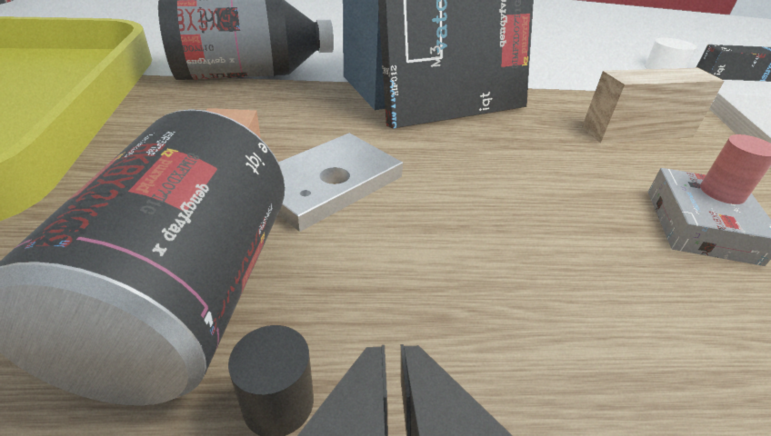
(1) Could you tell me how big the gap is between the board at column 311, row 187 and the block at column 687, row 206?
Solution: 16.8 cm
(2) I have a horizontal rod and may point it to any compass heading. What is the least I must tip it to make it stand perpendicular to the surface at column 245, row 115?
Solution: 90°
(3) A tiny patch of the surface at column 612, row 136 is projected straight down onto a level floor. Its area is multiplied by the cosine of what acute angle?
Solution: 90°
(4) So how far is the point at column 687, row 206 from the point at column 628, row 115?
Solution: 11.5 cm
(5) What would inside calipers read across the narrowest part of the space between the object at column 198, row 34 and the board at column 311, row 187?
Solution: 12.7 cm
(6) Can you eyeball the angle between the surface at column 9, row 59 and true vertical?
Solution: 90°
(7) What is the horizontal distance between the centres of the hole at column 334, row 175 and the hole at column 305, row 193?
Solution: 2.6 cm
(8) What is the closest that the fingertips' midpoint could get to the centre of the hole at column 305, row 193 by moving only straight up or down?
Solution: 14.3 cm
